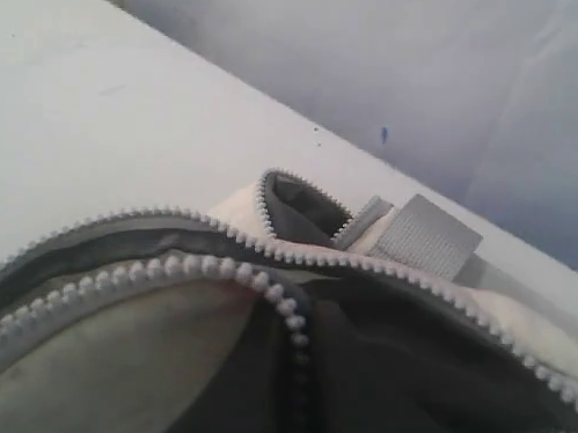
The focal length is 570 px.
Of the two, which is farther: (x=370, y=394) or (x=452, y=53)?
(x=452, y=53)

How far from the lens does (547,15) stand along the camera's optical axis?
0.28m

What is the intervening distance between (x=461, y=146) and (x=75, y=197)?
25.1cm

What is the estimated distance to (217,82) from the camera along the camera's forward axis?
42.0 centimetres

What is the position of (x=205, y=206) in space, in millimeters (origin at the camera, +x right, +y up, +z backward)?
(-52, 6, -357)

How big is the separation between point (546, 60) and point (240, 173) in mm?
188

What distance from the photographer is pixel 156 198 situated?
0.36 metres

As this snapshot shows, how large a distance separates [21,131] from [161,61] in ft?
0.37

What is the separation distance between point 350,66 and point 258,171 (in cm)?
9.4

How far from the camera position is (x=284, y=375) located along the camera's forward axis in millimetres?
96

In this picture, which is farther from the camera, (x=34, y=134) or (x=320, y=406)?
(x=34, y=134)

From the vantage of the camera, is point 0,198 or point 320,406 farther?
point 0,198

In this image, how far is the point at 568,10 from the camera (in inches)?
10.54

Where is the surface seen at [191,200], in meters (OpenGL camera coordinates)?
(-0.062, 0.010, -0.360)

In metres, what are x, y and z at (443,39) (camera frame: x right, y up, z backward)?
(0.086, 0.099, -0.322)

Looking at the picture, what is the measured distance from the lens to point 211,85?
16.48 inches

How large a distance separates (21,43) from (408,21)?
0.30 m

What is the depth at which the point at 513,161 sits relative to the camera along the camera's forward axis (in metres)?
0.36

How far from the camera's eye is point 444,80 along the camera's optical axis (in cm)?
34.4

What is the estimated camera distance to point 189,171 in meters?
0.37

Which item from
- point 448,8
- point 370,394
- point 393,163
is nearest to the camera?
point 370,394

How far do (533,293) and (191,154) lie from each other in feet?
0.74

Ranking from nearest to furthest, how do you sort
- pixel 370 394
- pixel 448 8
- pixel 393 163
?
pixel 370 394 → pixel 448 8 → pixel 393 163
